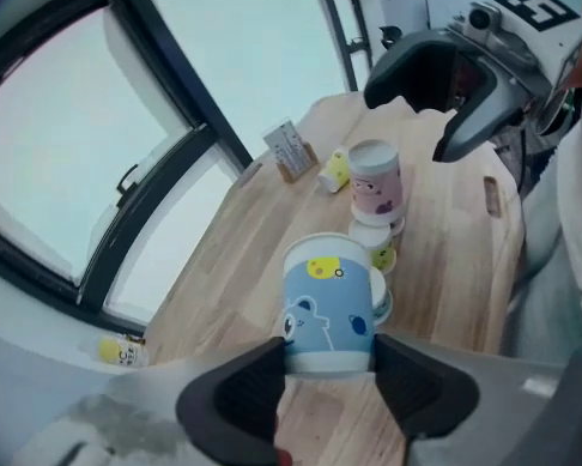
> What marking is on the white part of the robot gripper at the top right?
Black printed characters
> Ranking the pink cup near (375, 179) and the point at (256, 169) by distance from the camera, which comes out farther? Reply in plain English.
I'd go with the point at (256, 169).
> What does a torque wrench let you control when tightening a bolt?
How much turning force is applied
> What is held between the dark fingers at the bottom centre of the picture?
It is a paper-style cup with a cartoon printed on it.
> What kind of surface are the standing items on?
A light wooden tabletop
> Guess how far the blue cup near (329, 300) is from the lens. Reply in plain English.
8.9 cm or so.
